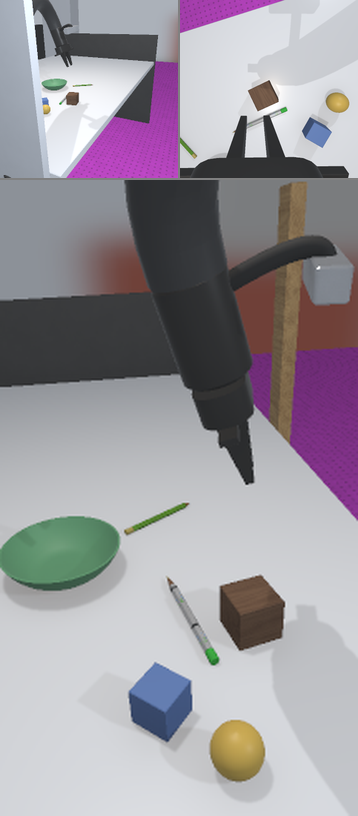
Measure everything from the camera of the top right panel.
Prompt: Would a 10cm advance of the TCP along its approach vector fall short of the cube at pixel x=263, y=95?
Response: Yes

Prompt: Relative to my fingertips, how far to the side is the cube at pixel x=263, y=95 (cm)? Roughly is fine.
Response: From here, 2cm right.

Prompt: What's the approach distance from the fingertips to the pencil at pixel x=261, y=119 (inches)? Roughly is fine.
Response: Roughly 6in.

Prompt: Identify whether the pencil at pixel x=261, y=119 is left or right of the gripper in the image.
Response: The answer is right.

